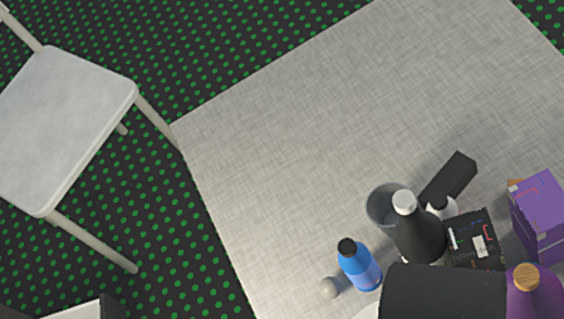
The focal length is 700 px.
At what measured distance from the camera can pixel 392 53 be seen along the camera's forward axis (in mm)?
1429

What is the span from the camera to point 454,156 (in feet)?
4.002

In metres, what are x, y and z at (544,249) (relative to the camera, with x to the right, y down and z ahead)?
(0.401, 0.137, 1.039)

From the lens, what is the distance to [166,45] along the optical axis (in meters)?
2.621

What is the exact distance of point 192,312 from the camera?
2.038 metres

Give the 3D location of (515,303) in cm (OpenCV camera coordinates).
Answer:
(28.8, 17.7, 83.7)

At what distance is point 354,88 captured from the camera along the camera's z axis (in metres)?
1.419

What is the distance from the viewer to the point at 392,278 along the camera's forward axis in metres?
0.455

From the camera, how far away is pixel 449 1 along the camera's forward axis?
4.739 feet

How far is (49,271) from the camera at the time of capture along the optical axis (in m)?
2.291

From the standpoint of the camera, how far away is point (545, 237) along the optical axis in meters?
1.005
